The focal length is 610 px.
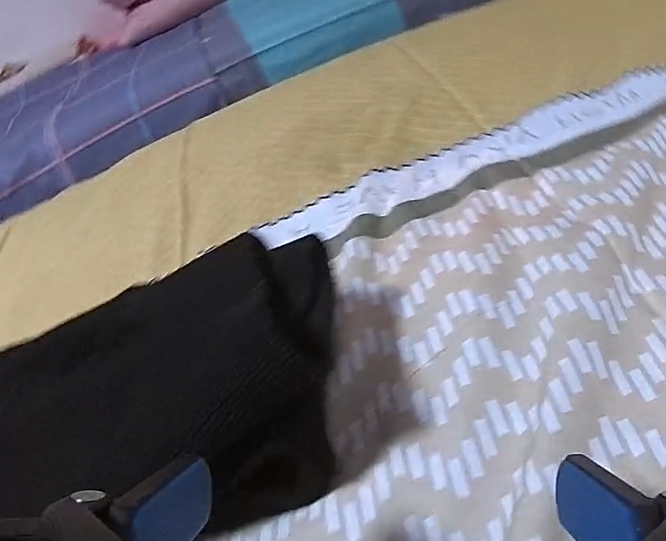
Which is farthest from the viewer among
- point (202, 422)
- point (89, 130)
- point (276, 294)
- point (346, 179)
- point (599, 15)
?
point (89, 130)

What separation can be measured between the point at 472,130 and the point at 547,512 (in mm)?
277

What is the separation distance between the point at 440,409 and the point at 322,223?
16.4 centimetres

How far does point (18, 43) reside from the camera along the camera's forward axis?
1.46m

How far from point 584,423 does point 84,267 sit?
1.270 ft

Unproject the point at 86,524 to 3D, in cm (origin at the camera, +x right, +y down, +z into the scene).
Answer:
(-3.7, 3.7, 8.2)

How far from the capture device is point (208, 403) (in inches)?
7.32

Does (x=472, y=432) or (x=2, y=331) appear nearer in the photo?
(x=472, y=432)

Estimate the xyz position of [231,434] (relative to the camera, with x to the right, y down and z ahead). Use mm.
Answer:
(-32, 50, 185)

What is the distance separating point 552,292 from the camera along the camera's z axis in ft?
0.81

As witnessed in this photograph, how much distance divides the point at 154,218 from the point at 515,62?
300 millimetres

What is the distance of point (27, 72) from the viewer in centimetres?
139.5

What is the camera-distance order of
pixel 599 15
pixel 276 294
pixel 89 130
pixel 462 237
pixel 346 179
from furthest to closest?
pixel 89 130
pixel 599 15
pixel 346 179
pixel 462 237
pixel 276 294

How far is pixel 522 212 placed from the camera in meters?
0.30

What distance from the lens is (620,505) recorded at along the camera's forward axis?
0.10 metres

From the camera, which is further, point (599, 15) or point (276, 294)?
point (599, 15)

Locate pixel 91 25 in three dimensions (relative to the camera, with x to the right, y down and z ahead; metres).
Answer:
(-0.635, -0.646, 1.467)

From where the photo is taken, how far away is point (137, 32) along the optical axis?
1.26 meters

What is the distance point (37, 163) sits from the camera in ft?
3.23

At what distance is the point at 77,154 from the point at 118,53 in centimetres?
40.7

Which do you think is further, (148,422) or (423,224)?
(423,224)

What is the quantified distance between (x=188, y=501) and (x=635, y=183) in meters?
0.26

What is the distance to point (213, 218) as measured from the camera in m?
0.43
